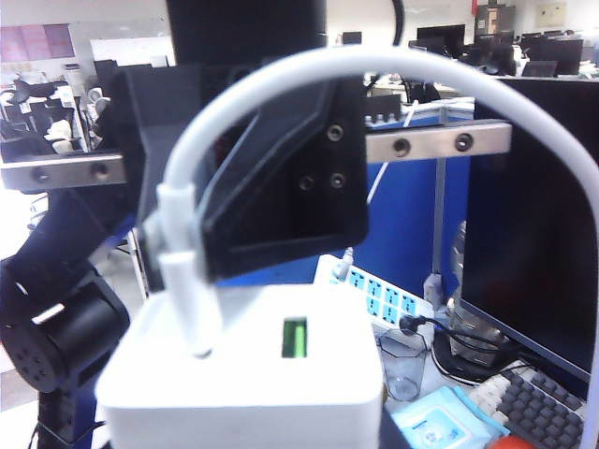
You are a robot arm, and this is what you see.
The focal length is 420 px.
the surface at [494, 251] ↔ the keyboard near [547, 412] distance - 0.269m
the keyboard near [547, 412] observed depth - 0.646m
the surface at [545, 81] depth estimate - 0.478m
depth to the surface at [78, 261] - 0.345m
the surface at [339, 107] depth - 0.131m
foreground pick, the surface at [494, 251] vs the surface at [389, 322] - the surface at [494, 251]
the surface at [313, 178] depth estimate - 0.141m
the surface at [478, 370] depth (from camera) - 0.756m
